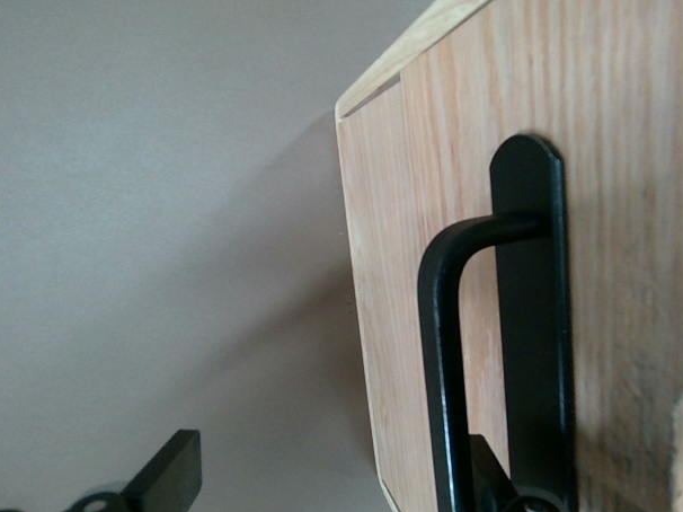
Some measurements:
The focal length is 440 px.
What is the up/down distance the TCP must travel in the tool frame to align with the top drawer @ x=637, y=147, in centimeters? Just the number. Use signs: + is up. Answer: 9.1
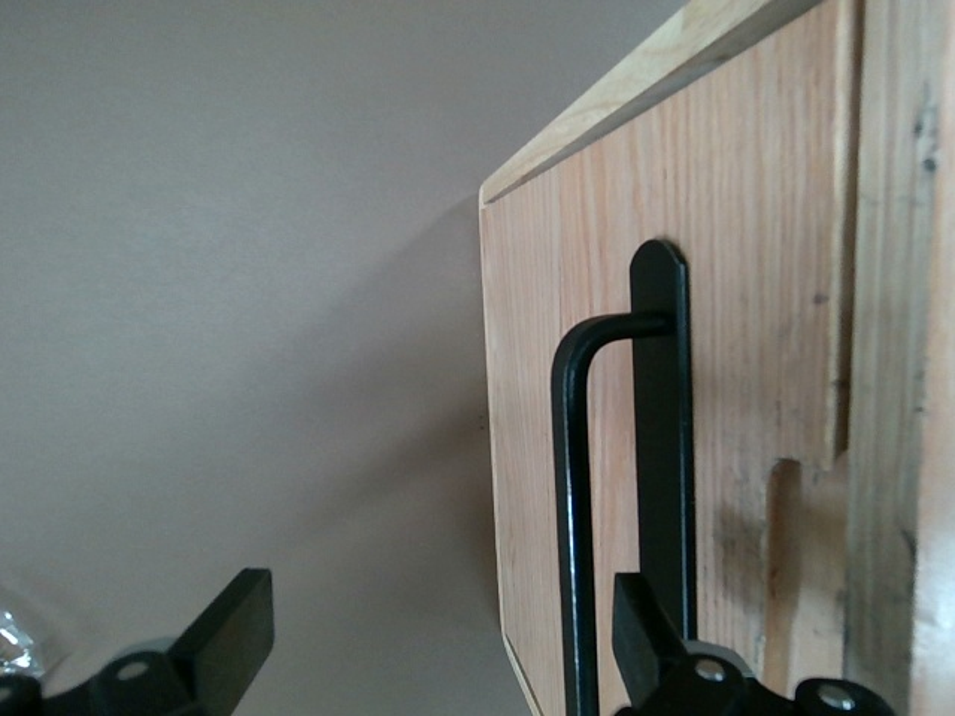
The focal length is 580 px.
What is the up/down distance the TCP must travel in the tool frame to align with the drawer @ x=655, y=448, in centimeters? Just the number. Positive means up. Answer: 2.5
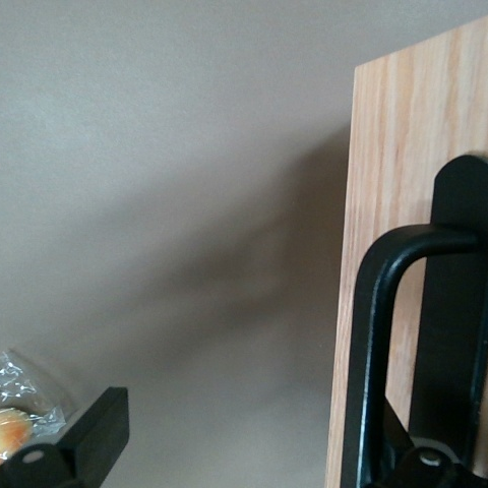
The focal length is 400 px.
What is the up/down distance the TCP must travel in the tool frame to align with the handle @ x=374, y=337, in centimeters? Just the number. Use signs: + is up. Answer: 3.5
